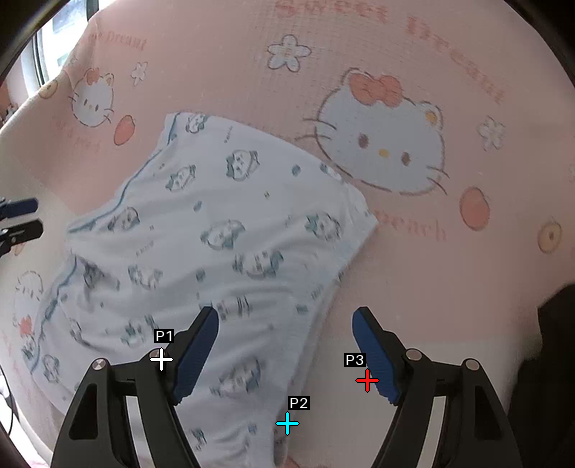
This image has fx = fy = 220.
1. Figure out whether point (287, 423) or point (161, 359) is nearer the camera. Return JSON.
{"value": "point (161, 359)"}
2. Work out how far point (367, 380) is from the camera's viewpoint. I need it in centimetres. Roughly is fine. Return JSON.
{"value_cm": 17}
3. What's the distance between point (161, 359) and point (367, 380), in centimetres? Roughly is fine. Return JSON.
{"value_cm": 18}
